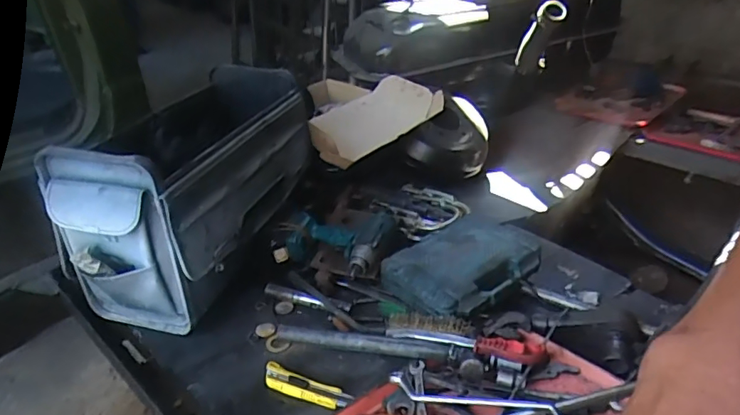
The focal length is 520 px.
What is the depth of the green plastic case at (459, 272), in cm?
90.1
